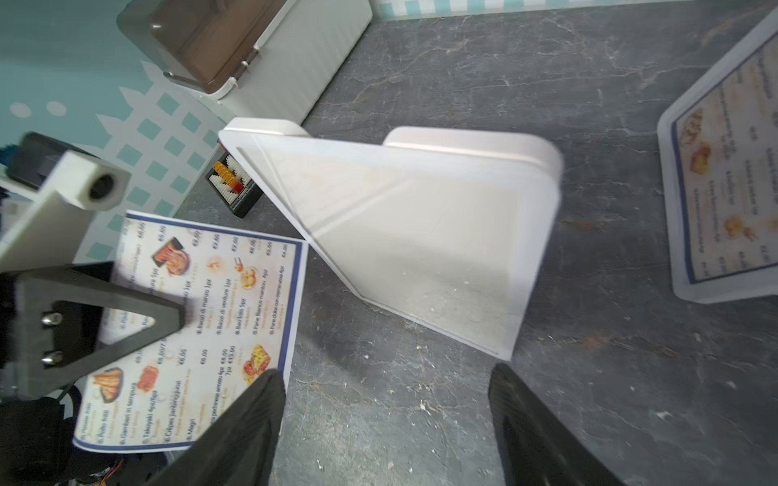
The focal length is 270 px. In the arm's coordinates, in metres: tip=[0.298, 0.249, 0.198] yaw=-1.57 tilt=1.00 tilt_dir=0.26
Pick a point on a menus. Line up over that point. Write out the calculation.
Menus: at (233, 274)
Where the gripper would land: (459, 390)
Gap right in the image ≈ -0.129 m
Gap up in the image ≈ 0.067 m
Image right, in the arm's axes = (cos(yaw), sin(yaw)) = (cos(-1.57), sin(-1.57)) = (0.001, -1.000)
Image up, in the arm's axes = (-sin(yaw), cos(yaw)) = (1.000, 0.001)
Move = gap right · image right + gap up · image up = -0.129 · (0.001, -1.000) + 0.067 · (1.000, 0.001) = (0.067, 0.129) m
Target = tip + move = (0.298, 0.249) + (0.067, 0.129) = (0.365, 0.378) m
Distance to move = √(0.067² + 0.129²) = 0.145 m
Lined up already (within 0.02 m)? 0.145 ≥ 0.02, so no
